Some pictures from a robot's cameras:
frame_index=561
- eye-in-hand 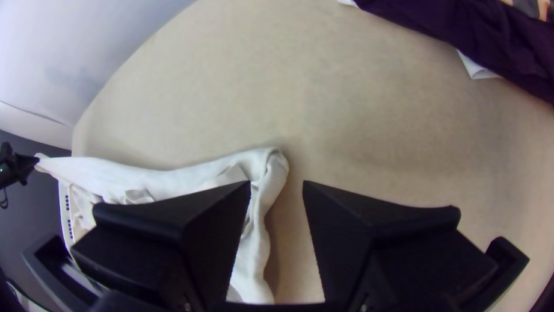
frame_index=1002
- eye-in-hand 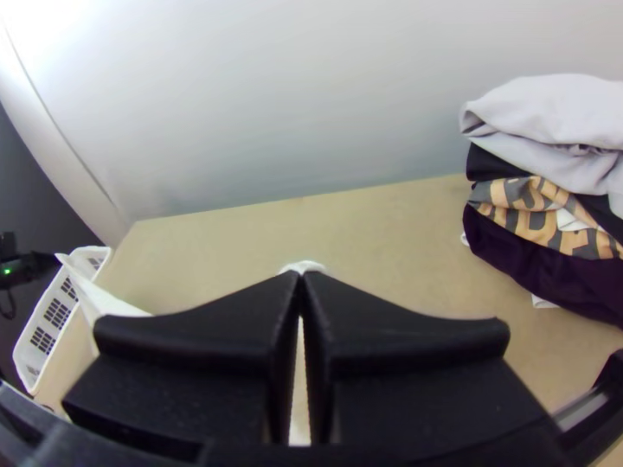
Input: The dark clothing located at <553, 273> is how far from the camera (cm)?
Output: ~23 cm
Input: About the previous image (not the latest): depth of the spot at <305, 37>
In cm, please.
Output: ~16 cm
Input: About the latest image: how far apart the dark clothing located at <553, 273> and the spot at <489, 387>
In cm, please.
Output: ~30 cm
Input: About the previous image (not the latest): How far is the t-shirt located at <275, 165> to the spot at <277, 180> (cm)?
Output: ~1 cm
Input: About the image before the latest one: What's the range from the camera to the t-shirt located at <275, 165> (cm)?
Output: ~14 cm
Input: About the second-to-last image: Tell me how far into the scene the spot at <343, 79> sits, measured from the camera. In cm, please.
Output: ~14 cm
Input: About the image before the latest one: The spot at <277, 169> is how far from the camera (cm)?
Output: ~14 cm
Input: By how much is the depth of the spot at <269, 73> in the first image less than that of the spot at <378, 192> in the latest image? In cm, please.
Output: 34 cm
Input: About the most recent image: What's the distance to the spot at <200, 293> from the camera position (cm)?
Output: ~50 cm
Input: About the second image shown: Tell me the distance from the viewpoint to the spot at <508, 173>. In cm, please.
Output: ~26 cm
